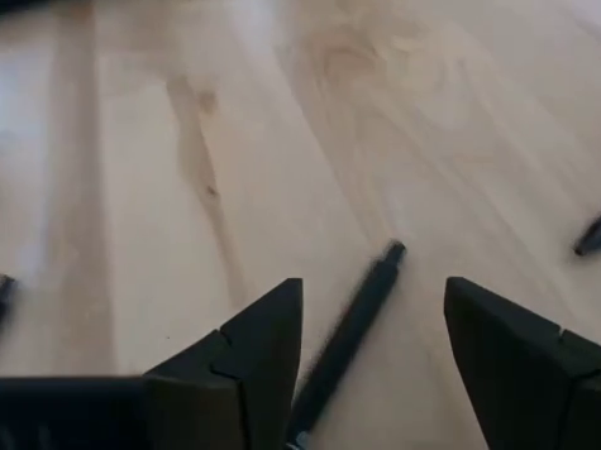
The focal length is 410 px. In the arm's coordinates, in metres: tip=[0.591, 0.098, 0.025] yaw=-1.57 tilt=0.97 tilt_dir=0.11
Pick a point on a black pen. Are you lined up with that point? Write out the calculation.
Black pen: at (344, 329)
Spot straight below the gripper: (378, 325)
Gap right in the image ≈ -0.010 m
Gap up in the image ≈ -0.001 m
Image right, in the arm's axes = (cos(yaw), sin(yaw)) = (cos(-1.57), sin(-1.57)) = (0.001, -1.000)
Image up, in the arm's axes = (-sin(yaw), cos(yaw)) = (1.000, 0.001)
Move = gap right × image right + gap up × image up = -0.010 × (0.001, -1.000) + (-0.001) × (1.000, 0.001) = (-0.001, 0.010) m
Goal = tip + move = (0.591, 0.098) + (-0.001, 0.010) = (0.590, 0.108) m
Length of the move = √((-0.001)² + 0.010²) = 0.010 m
Lined up (within 0.02 m)? 0.010 < 0.02, so yes
